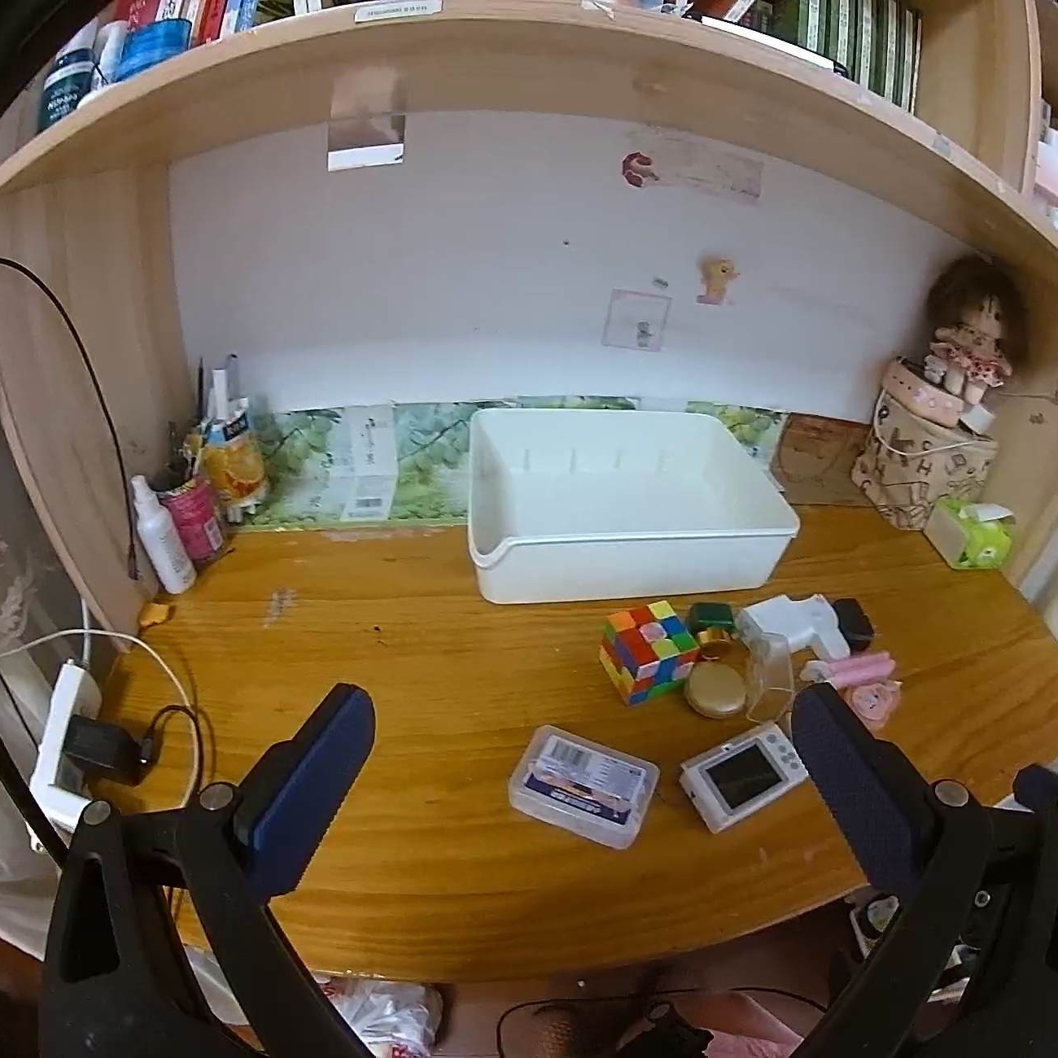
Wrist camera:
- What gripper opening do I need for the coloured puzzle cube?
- 7.1 centimeters
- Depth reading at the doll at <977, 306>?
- 47.6 centimeters
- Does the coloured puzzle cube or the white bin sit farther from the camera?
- the white bin
